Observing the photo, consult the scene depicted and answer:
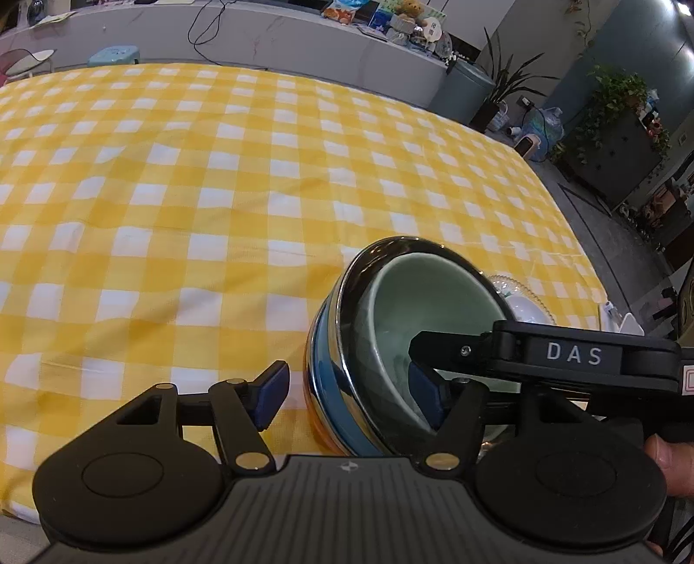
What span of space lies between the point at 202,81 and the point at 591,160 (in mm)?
3067

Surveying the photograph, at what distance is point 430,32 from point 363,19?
391 millimetres

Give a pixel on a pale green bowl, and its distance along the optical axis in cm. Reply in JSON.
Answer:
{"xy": [429, 303], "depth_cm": 17.8}

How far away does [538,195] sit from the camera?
0.57 metres

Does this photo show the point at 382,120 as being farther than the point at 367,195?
Yes

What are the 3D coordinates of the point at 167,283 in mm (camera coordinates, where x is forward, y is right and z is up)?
(207, -130, 5)

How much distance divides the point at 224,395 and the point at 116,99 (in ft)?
1.43

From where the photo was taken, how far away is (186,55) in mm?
1137

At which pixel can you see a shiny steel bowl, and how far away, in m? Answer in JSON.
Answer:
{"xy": [329, 360], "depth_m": 0.123}

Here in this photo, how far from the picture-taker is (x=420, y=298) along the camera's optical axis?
176mm

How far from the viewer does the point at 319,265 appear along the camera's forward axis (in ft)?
0.87

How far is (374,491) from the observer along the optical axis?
0.05m

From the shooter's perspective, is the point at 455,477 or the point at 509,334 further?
the point at 509,334

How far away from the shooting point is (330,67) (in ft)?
4.61

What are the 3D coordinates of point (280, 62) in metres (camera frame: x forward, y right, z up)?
(1.330, -0.345, 1.154)

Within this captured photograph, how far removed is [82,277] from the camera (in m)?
0.18

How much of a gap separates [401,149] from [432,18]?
5.587ft

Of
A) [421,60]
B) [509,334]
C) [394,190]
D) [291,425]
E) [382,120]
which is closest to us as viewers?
[509,334]

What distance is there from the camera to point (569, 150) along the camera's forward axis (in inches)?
87.79
